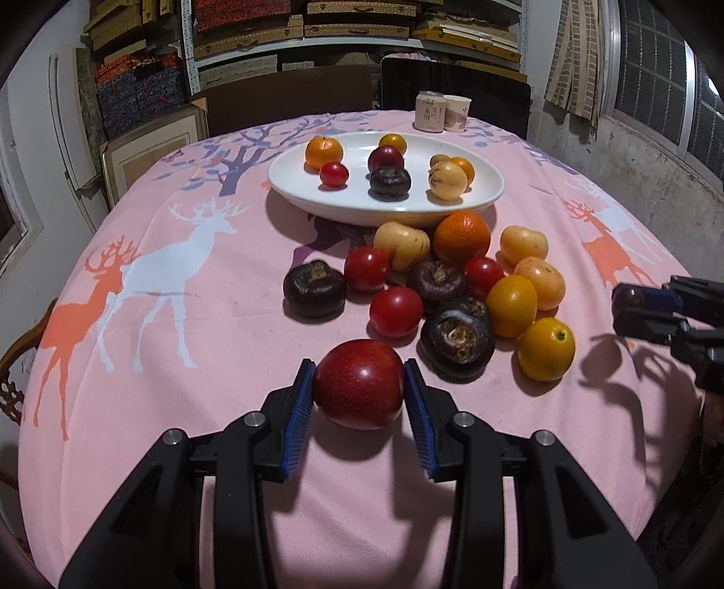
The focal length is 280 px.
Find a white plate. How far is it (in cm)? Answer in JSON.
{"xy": [353, 205], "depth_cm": 19.2}
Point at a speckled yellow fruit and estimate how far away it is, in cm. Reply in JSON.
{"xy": [546, 346], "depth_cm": 12.2}
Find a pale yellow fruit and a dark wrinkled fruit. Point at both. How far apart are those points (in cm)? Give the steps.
Pale yellow fruit: pixel (403, 244), depth ≈ 18.2 cm
Dark wrinkled fruit: pixel (315, 289), depth ≈ 16.5 cm
Difference across the image ≈ 6.3 cm
Depth difference = 18.2 − 16.5 = 1.7 cm
Total distance = √(difference across the image² + depth difference²) = √(6.3² + 1.7²) = 6.5 cm
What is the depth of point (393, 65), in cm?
98.3
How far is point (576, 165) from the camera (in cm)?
112.1
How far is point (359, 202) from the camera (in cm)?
25.7
